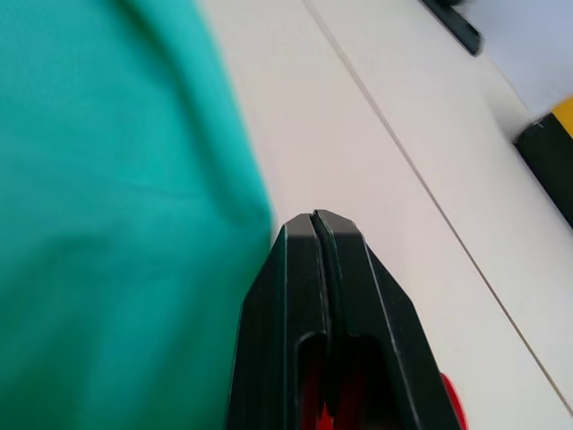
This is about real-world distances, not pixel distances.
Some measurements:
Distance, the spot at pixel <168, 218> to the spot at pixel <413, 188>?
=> 183 millimetres
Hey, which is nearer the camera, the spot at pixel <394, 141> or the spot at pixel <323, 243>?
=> The spot at pixel <323, 243>
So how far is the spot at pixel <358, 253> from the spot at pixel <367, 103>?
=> 221 millimetres
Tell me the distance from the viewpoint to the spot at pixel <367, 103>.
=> 266 millimetres
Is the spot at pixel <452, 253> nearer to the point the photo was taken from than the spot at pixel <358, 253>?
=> No
